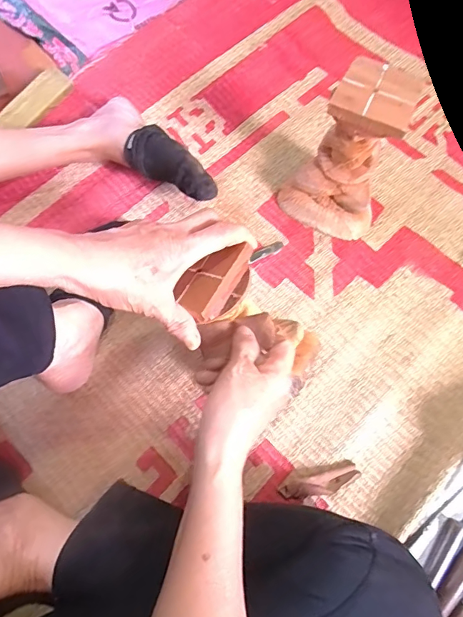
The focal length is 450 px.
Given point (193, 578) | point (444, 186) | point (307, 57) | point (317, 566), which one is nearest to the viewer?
point (193, 578)

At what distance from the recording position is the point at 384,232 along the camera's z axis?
0.58 meters

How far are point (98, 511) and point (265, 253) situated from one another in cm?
34.3

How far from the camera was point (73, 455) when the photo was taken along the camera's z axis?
1.586 feet

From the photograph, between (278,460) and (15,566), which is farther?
(278,460)

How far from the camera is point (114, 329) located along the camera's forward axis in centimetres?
53.4

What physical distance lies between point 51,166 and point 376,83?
15.60 inches

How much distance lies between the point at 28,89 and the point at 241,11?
1.119 ft

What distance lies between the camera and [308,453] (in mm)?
485

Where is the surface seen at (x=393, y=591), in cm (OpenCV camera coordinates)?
(11.9, 20.9, 33.0)

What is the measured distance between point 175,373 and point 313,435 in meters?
0.17

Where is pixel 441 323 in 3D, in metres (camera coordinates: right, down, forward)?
(0.249, 0.018, 0.529)

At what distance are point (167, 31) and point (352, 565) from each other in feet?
2.38

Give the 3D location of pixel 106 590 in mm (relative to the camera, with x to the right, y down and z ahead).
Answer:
(-103, 232, 367)

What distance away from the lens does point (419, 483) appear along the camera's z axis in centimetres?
45.6

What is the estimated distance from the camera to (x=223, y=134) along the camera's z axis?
0.62 meters

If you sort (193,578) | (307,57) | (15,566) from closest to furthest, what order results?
(193,578) → (15,566) → (307,57)

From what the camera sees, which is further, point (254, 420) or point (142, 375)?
point (142, 375)

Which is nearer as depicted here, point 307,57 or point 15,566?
point 15,566

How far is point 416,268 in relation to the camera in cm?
55.8

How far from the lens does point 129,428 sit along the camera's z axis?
49.5 cm

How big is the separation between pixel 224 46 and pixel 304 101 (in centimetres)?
14.9

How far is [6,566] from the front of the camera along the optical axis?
389 mm
